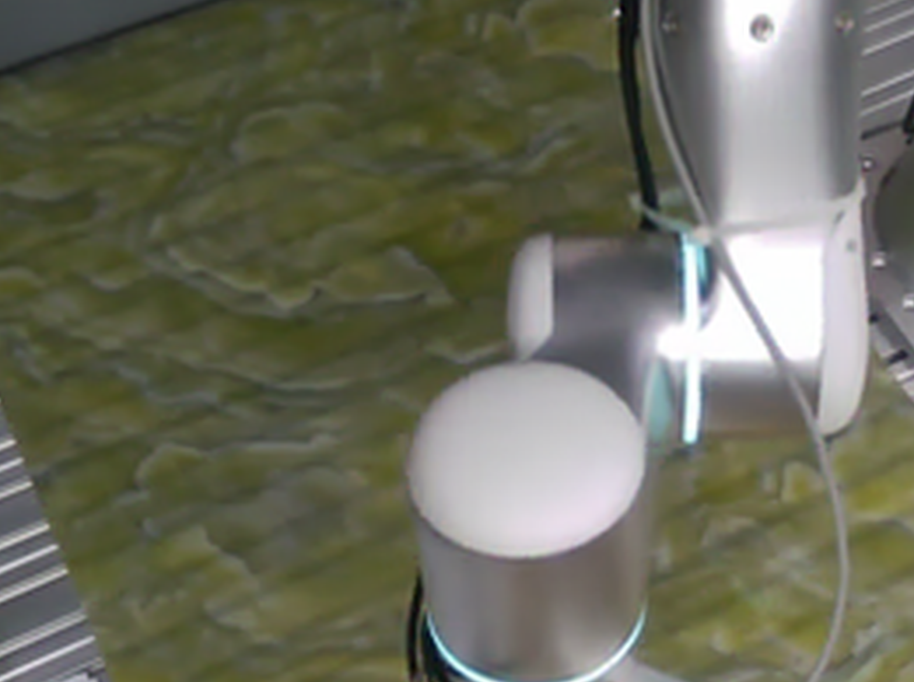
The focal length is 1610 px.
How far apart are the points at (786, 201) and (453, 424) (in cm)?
19.1
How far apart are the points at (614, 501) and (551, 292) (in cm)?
12.8
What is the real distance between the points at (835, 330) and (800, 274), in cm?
3.0
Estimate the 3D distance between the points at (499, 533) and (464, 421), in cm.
4.4
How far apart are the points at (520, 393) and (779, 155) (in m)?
0.168
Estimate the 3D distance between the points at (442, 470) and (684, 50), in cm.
21.3
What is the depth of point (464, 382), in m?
0.610
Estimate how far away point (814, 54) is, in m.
0.671
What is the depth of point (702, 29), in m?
0.665
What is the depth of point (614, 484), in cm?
60.7
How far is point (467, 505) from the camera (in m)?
0.596
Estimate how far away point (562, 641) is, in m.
0.673
